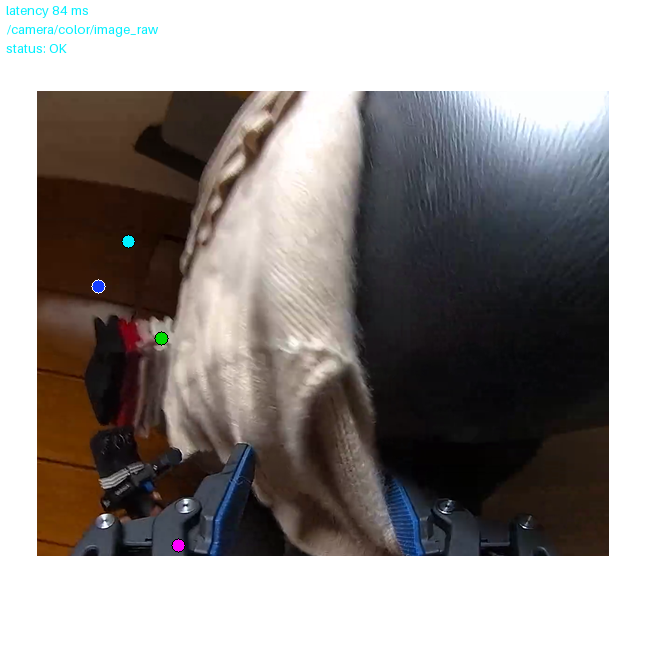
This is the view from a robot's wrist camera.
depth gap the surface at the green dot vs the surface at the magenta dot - 557mm
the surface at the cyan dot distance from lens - 1164mm
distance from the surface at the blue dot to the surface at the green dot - 816mm
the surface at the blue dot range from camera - 1030mm
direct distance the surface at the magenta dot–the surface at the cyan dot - 1540mm
